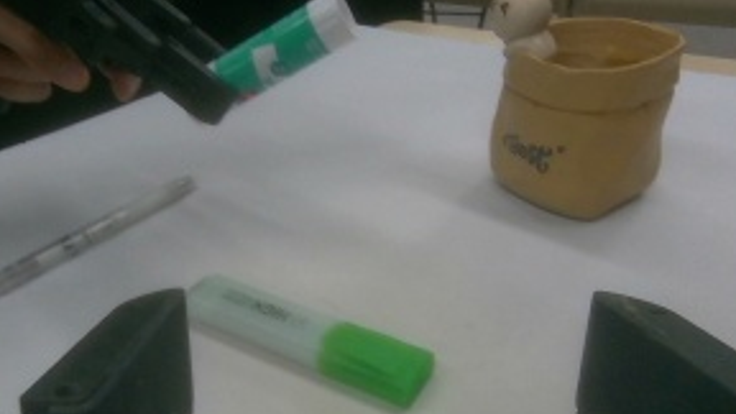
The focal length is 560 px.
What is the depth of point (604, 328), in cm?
9.2
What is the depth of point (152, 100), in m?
0.51
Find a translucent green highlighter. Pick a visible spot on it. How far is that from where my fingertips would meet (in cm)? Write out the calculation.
Where the fingertips would meet: at (377, 326), depth: about 11.2 cm
Translucent green highlighter: at (351, 353), depth: about 21.4 cm
Forward = object depth - fingertip depth = 21.4 - 11.2 = 10.2 cm
Right of the fingertips: about -0.2 cm
Down from the fingertips: about 1.8 cm
Straight-line distance = sqrt(forward^2 + right^2 + down^2) = sqrt(10.2^2 + (-0.2)^2 + 1.8^2) = 10.4 cm
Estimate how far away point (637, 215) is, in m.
0.28
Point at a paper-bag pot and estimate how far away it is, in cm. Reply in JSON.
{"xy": [583, 98], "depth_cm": 24.2}
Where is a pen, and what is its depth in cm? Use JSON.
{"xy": [77, 241], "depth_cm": 32.2}
